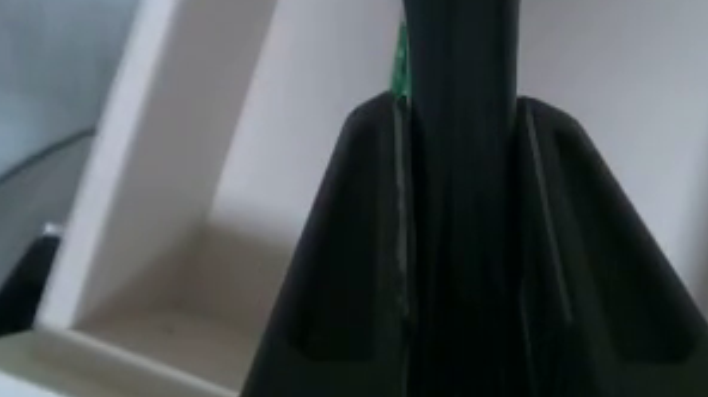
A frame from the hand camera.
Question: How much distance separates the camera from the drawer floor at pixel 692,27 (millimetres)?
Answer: Somewhere near 496 millimetres.

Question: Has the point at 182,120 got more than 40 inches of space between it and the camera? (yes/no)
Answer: No.

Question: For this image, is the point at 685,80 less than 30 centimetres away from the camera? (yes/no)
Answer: No.

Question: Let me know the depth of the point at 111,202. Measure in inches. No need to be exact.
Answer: 16 inches, roughly.

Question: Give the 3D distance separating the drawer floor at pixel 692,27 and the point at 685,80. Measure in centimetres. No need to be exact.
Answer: My estimate is 4 centimetres.

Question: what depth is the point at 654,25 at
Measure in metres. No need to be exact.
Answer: Close to 0.50 metres.

